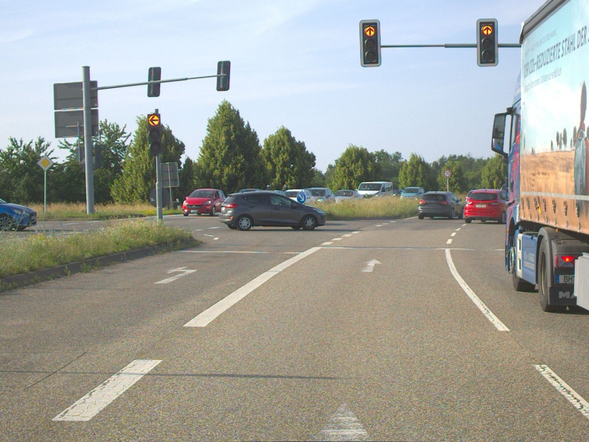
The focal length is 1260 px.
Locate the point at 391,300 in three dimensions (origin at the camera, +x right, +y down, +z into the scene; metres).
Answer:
(1.38, 1.13, 17.97)

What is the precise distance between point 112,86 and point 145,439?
179 feet

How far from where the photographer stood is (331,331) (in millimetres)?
13894

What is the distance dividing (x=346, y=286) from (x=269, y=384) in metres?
10.5

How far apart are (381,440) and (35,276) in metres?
13.8

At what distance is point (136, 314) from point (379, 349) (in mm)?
4242

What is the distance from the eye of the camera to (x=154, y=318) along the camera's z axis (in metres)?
15.2

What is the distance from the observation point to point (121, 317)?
15241 millimetres

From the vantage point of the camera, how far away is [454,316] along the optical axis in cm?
1567

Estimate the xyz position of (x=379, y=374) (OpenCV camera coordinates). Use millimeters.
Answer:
(717, 1285, 10658)

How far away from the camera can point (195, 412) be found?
8661 mm

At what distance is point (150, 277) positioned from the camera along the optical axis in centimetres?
2230

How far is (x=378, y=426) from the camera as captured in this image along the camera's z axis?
8.30 meters

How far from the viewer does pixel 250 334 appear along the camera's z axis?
13.6m

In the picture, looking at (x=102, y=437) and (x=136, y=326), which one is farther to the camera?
(x=136, y=326)

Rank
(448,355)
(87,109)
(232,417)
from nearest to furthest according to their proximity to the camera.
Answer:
(232,417) → (448,355) → (87,109)

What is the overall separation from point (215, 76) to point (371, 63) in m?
21.2

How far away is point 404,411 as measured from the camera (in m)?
8.80

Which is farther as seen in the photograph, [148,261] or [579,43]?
[148,261]

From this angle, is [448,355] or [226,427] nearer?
[226,427]

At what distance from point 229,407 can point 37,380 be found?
2.05 metres

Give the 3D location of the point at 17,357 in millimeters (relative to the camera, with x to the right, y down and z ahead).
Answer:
(-2550, 1245, 11668)

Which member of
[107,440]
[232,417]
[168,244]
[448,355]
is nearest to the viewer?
[107,440]
